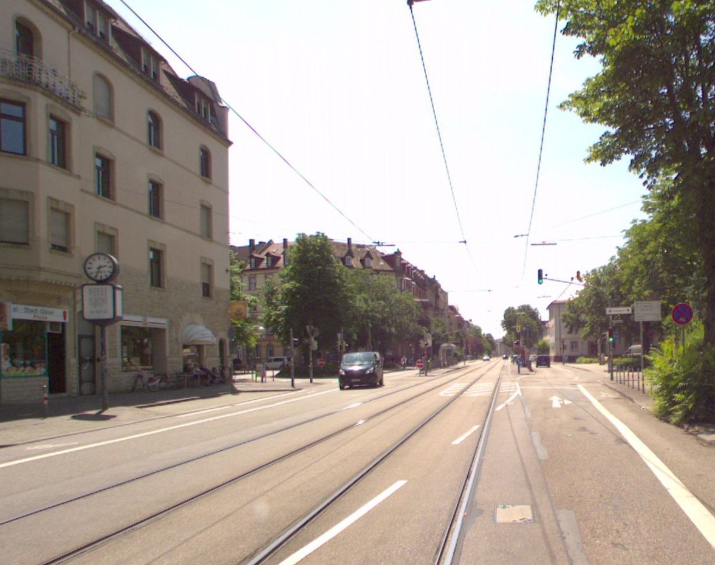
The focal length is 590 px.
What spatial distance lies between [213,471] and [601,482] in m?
5.38

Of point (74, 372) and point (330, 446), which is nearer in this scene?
point (330, 446)

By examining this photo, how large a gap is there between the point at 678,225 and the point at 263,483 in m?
10.3

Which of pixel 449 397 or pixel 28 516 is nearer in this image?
pixel 28 516

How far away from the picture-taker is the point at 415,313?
79.8 meters

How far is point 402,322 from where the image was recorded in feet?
260

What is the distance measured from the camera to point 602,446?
29.3 ft

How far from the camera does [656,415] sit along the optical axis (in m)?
13.5

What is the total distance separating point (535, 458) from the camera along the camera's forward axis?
807 cm

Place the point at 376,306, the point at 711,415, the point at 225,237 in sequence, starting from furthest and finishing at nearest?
the point at 376,306 > the point at 225,237 > the point at 711,415

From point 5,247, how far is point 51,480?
57.4 feet

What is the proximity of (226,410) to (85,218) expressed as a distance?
11.6 metres

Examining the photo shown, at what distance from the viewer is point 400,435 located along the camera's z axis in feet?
37.8

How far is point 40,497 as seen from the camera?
8.04m

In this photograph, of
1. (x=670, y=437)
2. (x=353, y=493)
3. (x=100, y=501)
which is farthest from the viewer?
(x=670, y=437)

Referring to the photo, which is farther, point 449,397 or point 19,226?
point 19,226

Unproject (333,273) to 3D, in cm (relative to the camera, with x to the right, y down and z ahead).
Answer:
(-156, -71, 6089)

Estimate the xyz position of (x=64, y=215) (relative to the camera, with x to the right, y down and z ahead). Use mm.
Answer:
(-10301, -2285, 26824)

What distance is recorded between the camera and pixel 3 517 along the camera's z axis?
7.09 meters

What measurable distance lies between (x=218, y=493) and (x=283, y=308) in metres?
53.3

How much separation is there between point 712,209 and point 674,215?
242 centimetres

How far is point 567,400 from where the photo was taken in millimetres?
18920

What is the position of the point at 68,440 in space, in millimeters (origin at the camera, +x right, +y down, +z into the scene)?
(-6136, 3622, 15424)
